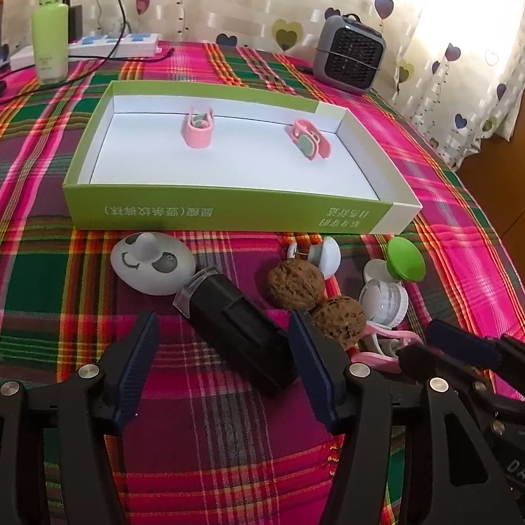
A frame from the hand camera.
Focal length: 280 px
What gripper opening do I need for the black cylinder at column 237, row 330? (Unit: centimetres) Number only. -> 2.9
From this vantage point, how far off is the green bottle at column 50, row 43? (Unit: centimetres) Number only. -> 23.2
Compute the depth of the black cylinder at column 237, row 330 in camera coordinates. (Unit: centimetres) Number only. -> 11.8
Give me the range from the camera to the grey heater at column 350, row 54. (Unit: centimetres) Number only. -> 35.6
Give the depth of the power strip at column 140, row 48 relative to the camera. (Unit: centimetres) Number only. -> 34.2
